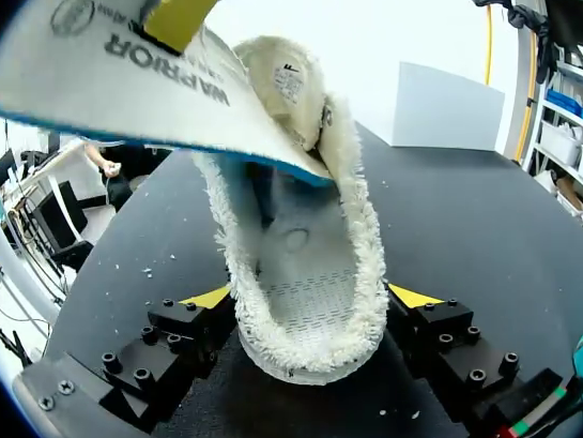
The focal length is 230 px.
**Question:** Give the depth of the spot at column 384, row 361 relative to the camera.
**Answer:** 3.6 in

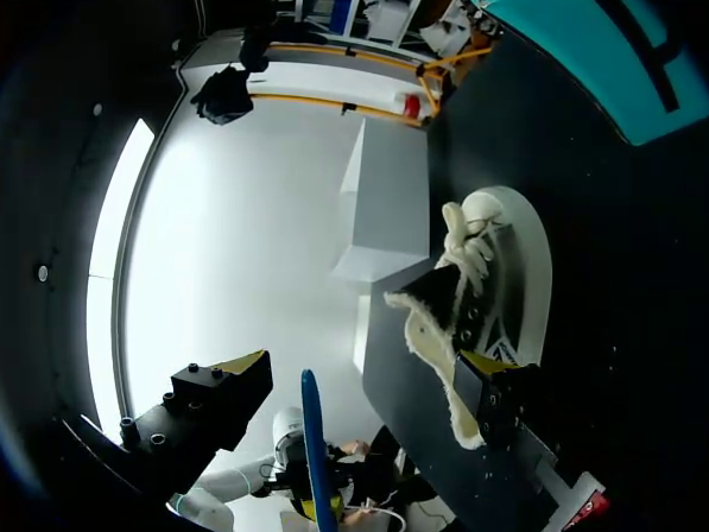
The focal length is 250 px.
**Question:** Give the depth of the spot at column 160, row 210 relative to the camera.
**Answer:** 59.2 in

